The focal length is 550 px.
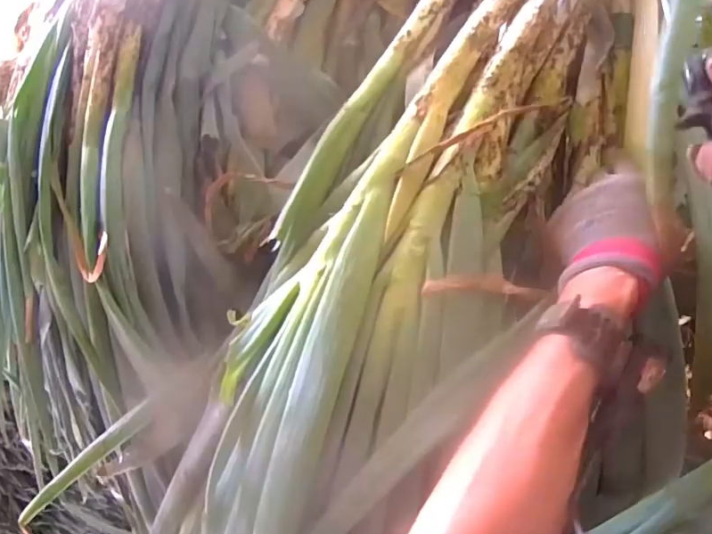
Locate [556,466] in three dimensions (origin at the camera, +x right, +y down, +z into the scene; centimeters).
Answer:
(10.3, 10.9, 26.7)

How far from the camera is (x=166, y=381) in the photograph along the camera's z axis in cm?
49.0

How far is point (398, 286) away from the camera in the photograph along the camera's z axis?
0.377 m

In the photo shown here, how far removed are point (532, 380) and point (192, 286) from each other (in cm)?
32.6

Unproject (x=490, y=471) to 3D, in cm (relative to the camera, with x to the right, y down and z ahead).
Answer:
(6.5, 10.6, 26.4)

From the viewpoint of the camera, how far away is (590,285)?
312 mm

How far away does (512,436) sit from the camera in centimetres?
27.4

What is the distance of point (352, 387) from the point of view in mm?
380

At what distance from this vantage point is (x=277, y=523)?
36.5cm

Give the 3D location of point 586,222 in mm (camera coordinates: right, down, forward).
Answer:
(155, -32, 347)

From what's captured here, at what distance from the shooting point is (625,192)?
1.116ft

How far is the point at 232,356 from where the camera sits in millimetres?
406

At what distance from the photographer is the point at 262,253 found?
1.604ft
